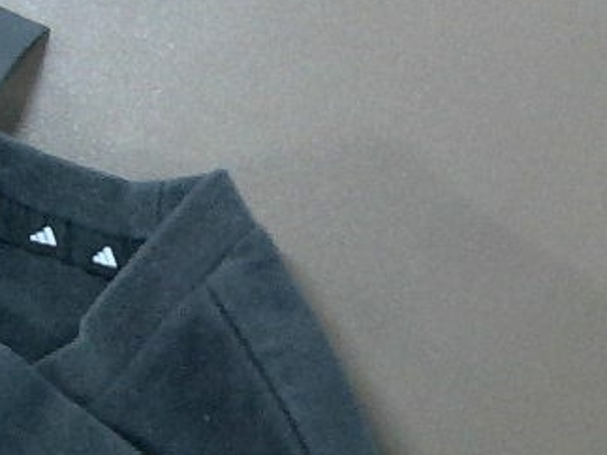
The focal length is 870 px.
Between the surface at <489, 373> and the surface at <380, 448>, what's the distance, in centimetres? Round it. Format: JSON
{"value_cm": 3}
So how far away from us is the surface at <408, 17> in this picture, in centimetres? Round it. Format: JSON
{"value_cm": 22}
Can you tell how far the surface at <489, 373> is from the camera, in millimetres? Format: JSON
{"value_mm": 199}
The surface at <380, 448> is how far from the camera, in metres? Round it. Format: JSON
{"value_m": 0.20}
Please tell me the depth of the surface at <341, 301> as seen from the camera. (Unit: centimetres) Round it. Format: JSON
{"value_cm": 20}
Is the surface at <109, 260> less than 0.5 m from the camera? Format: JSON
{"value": true}
